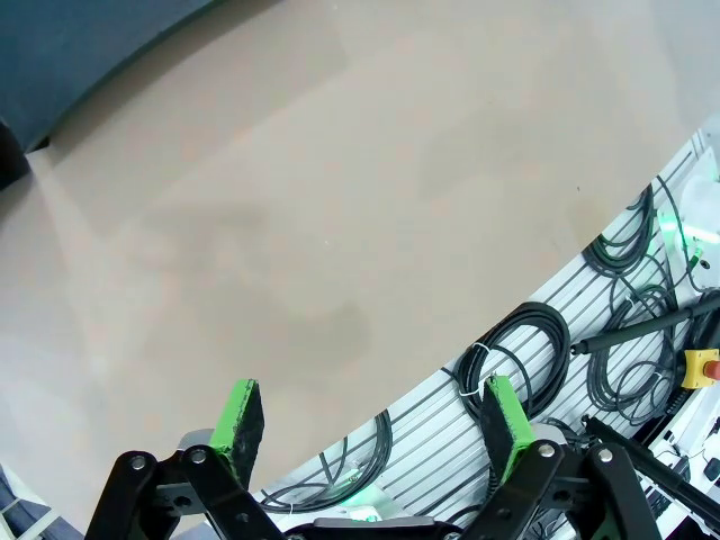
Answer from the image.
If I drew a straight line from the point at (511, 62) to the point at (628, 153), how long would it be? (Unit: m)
0.157 m
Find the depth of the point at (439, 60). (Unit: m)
0.269 m
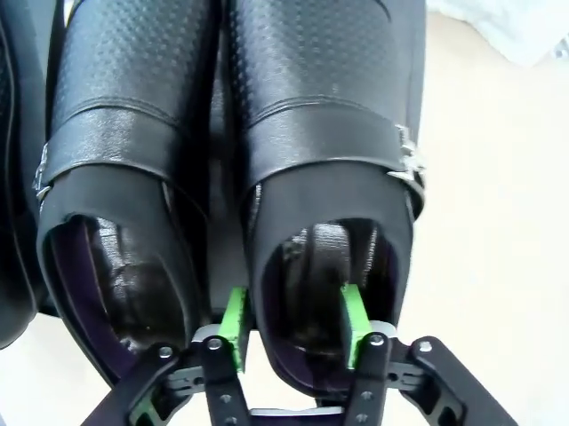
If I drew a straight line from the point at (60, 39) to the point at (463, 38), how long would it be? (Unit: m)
0.376 m
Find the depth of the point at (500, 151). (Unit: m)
0.293 m
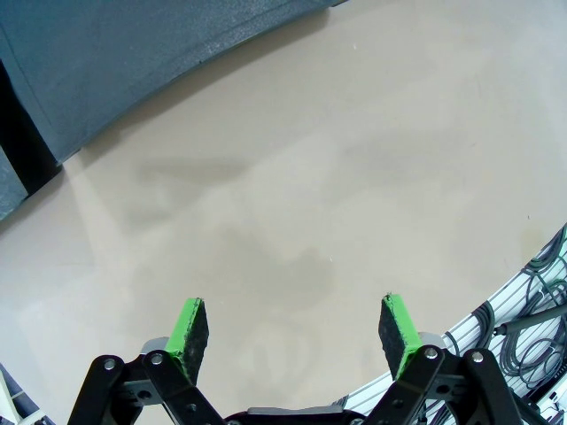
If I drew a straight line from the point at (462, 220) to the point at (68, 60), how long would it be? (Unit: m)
0.326 m
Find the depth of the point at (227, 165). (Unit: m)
0.230 m
